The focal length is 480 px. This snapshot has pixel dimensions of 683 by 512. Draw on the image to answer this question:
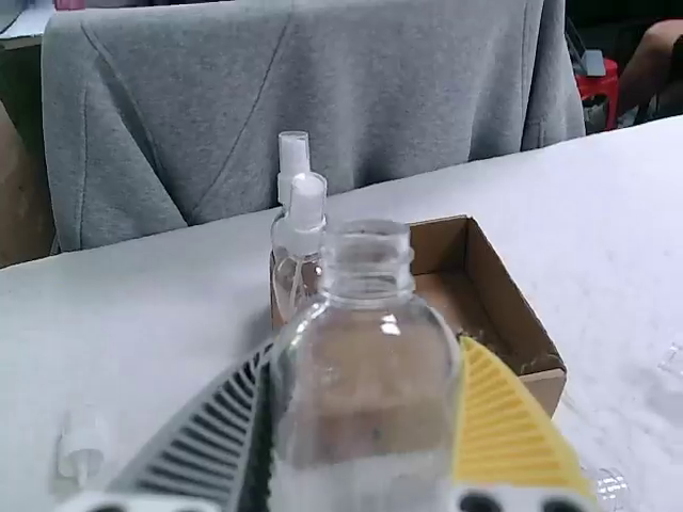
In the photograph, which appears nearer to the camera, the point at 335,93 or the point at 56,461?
the point at 56,461

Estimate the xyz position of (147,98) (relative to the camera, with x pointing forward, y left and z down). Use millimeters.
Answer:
(409, 165, -133)

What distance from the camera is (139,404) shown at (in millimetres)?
335

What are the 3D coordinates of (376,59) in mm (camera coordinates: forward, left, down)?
(441, -30, -180)

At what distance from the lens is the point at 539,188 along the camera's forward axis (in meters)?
0.51

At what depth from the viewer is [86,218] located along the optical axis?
0.46 metres

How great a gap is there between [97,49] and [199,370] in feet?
0.85

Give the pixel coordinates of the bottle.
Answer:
(368, 364)

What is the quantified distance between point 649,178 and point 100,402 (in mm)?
552

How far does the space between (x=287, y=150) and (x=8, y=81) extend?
1311mm

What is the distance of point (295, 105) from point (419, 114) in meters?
0.13

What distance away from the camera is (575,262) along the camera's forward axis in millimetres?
413

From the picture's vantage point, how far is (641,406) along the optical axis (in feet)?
0.99

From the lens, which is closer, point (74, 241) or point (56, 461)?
point (56, 461)

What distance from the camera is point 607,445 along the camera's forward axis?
0.932 ft

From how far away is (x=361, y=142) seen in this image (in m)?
0.49

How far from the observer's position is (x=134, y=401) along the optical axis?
33.7 centimetres
